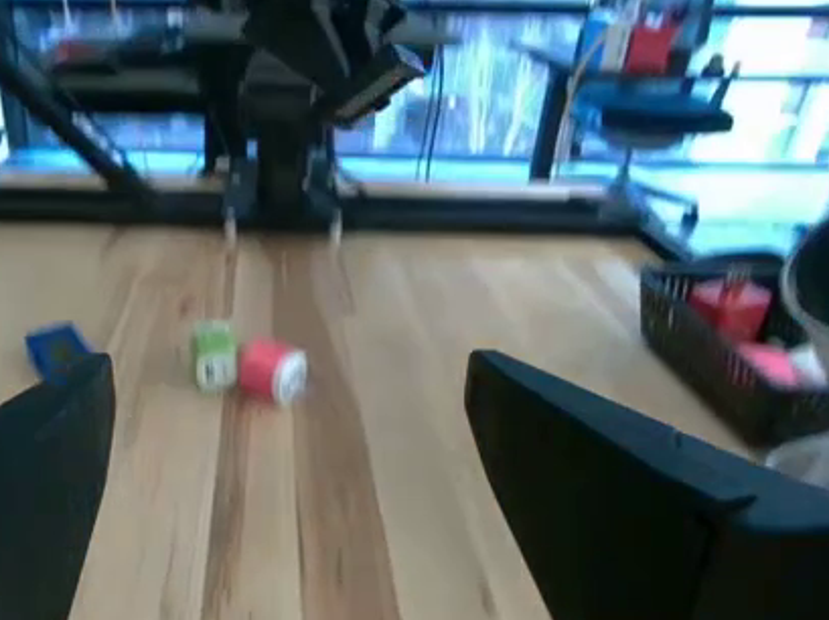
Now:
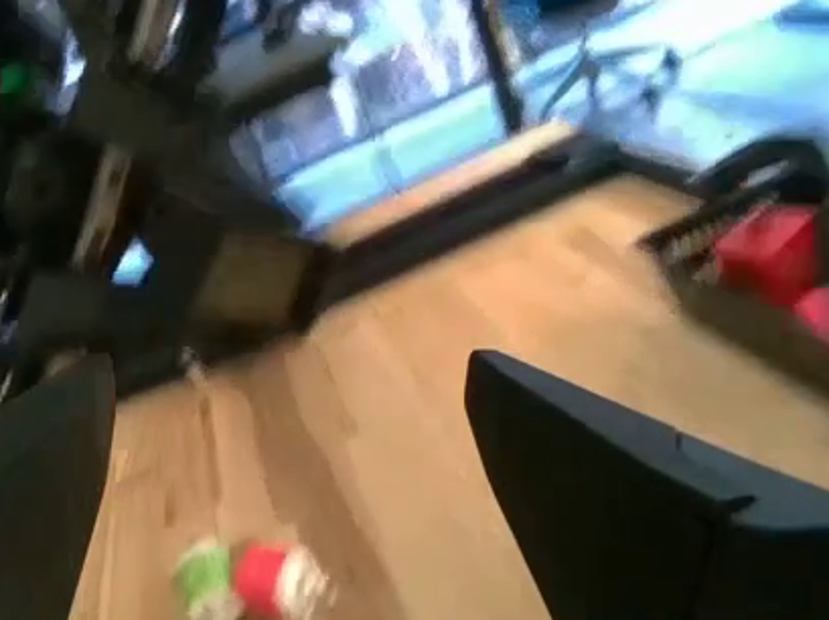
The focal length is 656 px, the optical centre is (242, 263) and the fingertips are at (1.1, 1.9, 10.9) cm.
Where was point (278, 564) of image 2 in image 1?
[283, 353]
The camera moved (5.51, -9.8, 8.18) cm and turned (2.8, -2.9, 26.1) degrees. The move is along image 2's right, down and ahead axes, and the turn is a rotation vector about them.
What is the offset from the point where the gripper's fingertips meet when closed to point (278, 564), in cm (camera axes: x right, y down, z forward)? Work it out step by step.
Match in image 1: (283, 353)
Lens distortion: small
With the camera's turn undone = (283, 353) rotated by (-2.8, 2.9, -26.1) degrees = (359, 350)
Shift in y = 350 - 564 = -214 px
Pixels from centre = 350 - 263 = 87 px
Depth = (focal length * move down - pixels from centre * move ahead) / shift = (656 * (-9.8) - 87 * 8.18) / (-214) = (-6428.8 - 711.66) / (-214) = -7140.46 / (-214) = 33.4 cm
Right of the camera = (x - centre x) * depth / focal length = (278 - 242) * 33.4 / 656 = 1.8 cm
Down from the camera = (y - centre y) * depth / focal length = (564 - 263) * 33.4 / 656 = 15.3 cm
From the fingertips = (right, down, depth) - fingertips = (1.8, 15.3, 33.4) - (1.1, 1.9, 10.9) = (0.7, 13.4, 22.5) cm
Between the fingers? no
